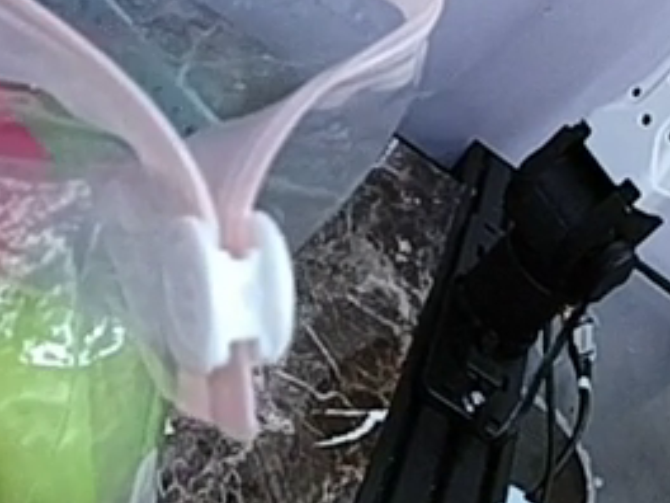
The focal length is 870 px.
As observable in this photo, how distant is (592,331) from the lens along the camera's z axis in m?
0.622

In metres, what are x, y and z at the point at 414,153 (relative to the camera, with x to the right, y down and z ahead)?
(0.064, -0.077, 0.691)

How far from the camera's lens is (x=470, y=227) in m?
0.646

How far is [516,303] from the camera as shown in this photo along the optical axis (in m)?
0.542

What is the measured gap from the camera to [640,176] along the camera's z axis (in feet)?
1.518

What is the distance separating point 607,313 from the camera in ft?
2.251

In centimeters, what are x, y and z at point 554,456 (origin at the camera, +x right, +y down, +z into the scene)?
(14.1, 13.1, 53.7)

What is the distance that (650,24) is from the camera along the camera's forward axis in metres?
0.668

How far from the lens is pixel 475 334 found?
1.831 ft

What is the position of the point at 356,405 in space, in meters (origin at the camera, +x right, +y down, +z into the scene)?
(0.013, 0.085, 0.479)

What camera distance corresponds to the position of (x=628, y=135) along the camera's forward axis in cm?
46.8

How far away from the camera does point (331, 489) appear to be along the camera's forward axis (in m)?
0.433
